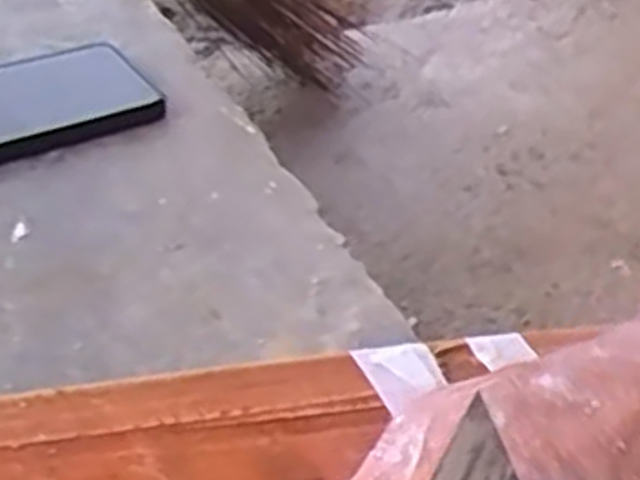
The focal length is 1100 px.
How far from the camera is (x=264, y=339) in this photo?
1.456 feet

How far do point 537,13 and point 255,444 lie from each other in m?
1.580

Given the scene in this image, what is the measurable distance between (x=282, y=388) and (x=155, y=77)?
0.988ft

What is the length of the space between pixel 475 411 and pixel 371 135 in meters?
1.246

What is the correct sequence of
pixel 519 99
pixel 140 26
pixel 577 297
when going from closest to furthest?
pixel 140 26 < pixel 577 297 < pixel 519 99

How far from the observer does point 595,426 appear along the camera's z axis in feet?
0.670

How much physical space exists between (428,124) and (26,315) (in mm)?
1078

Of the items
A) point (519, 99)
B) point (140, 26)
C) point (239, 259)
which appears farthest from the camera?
point (519, 99)

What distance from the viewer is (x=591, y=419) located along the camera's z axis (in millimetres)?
205

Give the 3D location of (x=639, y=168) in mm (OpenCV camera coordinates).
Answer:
(405, -91, 1401)

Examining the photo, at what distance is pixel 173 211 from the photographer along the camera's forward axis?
1.685 feet

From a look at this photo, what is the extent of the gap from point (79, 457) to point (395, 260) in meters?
0.959

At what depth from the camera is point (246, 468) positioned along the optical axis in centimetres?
31.7

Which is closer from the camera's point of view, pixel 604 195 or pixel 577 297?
pixel 577 297

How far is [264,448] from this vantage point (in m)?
0.327

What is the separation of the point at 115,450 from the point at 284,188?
240mm

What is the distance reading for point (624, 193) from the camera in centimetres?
136.0

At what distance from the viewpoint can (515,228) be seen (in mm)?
1289

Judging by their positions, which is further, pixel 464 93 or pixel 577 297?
pixel 464 93

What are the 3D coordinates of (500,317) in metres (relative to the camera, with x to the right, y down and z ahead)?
(0.194, 0.083, 1.182)

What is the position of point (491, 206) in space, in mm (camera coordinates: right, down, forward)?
(206, -40, 1320)

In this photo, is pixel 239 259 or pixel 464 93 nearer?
pixel 239 259

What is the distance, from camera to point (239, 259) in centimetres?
48.8
